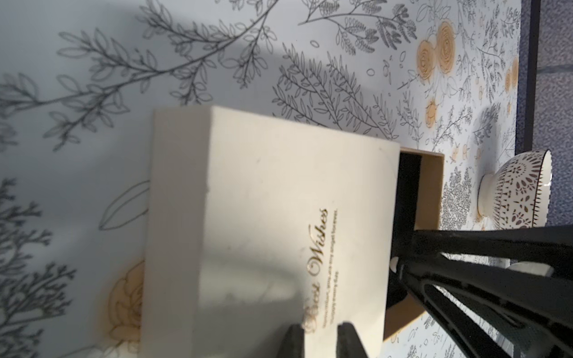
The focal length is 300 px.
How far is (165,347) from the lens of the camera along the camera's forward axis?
86mm

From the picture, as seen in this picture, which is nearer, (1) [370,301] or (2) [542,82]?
(1) [370,301]

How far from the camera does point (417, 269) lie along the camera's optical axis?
14.0 cm

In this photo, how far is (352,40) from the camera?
15.5 centimetres

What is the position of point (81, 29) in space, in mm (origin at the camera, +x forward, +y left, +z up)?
(82, 53, 37)

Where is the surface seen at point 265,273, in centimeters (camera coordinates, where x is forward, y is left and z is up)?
(8.5, 0.5, -2.4)

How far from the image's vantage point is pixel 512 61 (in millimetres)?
386

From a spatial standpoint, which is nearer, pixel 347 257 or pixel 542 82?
pixel 347 257

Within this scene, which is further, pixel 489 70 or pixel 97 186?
pixel 489 70

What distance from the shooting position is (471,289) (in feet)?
0.403

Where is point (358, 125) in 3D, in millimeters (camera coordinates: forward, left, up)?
(166, -41, 28)

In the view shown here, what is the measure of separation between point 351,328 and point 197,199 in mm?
57

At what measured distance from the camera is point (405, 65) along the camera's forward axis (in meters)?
0.195

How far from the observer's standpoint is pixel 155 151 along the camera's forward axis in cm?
9.5

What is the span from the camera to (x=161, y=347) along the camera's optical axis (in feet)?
0.292

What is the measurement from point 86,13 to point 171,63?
2.3 cm

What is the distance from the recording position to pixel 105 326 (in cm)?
9.6

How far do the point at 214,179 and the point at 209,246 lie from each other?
0.049 ft

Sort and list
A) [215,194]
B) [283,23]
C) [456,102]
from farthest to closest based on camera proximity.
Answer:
[456,102]
[283,23]
[215,194]

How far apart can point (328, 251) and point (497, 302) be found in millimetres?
74

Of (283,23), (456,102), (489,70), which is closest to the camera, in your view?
(283,23)

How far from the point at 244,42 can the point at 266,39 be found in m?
0.010

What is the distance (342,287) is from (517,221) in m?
0.278
